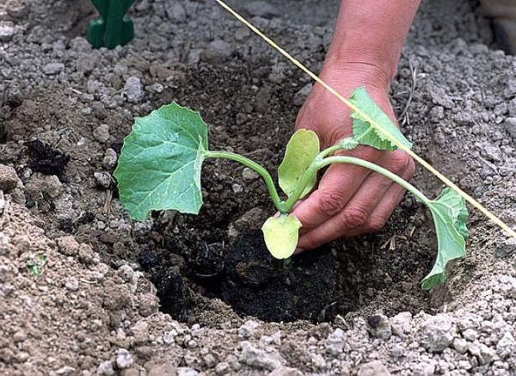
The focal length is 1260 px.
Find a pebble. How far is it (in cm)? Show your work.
Position in the image: (258, 357)
Endpoints: (242, 350), (280, 365)
Size in the image = √((280 − 242)² + (365 − 350)²) = 41 px
Real size ≈ 2.7 cm
Distance = focal length × real size ÷ size in the image = 1260 × 2.7 ÷ 41 = 83.0 cm
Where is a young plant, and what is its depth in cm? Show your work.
Position in the image: (187, 150)
Endpoints: (122, 155), (463, 201)
Size in the image = √((463 − 122)² + (201 − 155)²) = 344 px
Real size ≈ 24.1 cm
Distance = focal length × real size ÷ size in the image = 1260 × 24.1 ÷ 344 = 88.3 cm
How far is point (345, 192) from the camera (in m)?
0.91
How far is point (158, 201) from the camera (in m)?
0.87
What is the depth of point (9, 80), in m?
1.03
